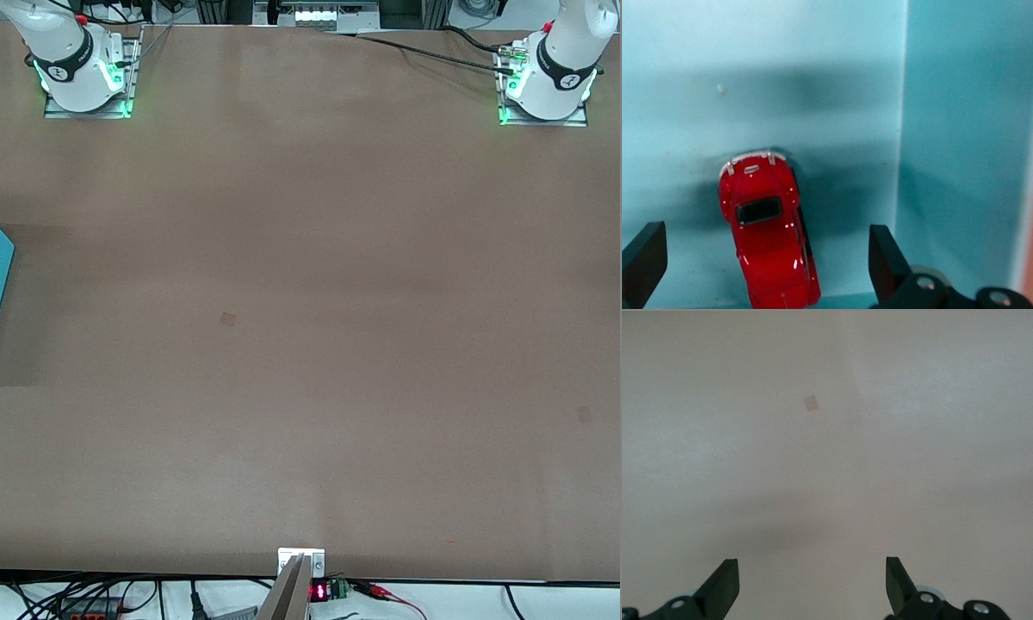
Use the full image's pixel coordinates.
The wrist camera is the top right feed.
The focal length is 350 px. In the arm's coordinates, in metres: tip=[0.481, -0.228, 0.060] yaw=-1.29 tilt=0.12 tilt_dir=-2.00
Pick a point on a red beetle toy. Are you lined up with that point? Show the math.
Red beetle toy: at (771, 258)
Going straight down, the gripper lands at: (769, 211)
Error right in the image: about 0.000 m
Error up in the image: about -0.028 m
Image right, in the arm's axes = (cos(yaw), sin(yaw)) = (cos(-1.29), sin(-1.29)) = (0.277, -0.961)
Image up, in the arm's axes = (-sin(yaw), cos(yaw)) = (0.961, 0.277)
Move = error right * image right + error up * image up = 0.000 * (0.277, -0.961) + (-0.028) * (0.961, 0.277) = (-0.027, -0.008) m
Target = tip + move = (0.481, -0.228) + (-0.027, -0.008) = (0.454, -0.236) m
Length of the move = sqrt((-0.027)^2 + (-0.008)^2) = 0.028 m
Lined up (within 0.02 m)? 0.028 >= 0.02, so no
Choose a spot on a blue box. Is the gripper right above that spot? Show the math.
Blue box: at (970, 72)
Going straight down, the gripper lands at: (769, 211)
Error right in the image: about 0.091 m
Error up in the image: about 0.076 m
Image right, in the arm's axes = (cos(yaw), sin(yaw)) = (cos(-1.29), sin(-1.29)) = (0.277, -0.961)
Image up, in the arm's axes = (-sin(yaw), cos(yaw)) = (0.961, 0.277)
Move = error right * image right + error up * image up = 0.091 * (0.277, -0.961) + 0.076 * (0.961, 0.277) = (0.098, -0.066) m
Target = tip + move = (0.481, -0.228) + (0.098, -0.066) = (0.579, -0.294) m
Length of the move = sqrt(0.098^2 + (-0.066)^2) = 0.118 m
Lined up (within 0.02 m)? 0.118 >= 0.02, so no
